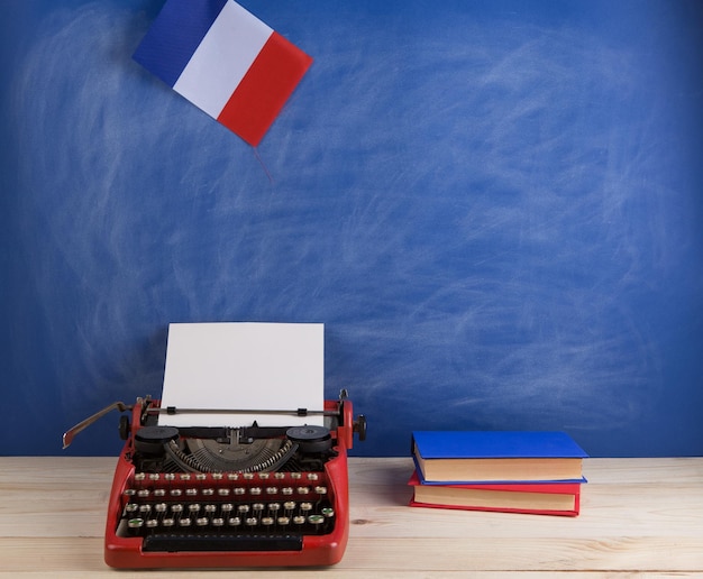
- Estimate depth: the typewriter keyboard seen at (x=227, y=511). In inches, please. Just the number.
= 56.2
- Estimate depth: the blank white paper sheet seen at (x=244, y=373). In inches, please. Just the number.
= 64.1
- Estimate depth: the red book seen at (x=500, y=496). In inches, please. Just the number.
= 61.3
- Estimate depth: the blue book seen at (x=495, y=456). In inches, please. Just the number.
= 61.1
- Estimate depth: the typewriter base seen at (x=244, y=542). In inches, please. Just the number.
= 54.5
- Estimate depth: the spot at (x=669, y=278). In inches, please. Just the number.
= 67.9
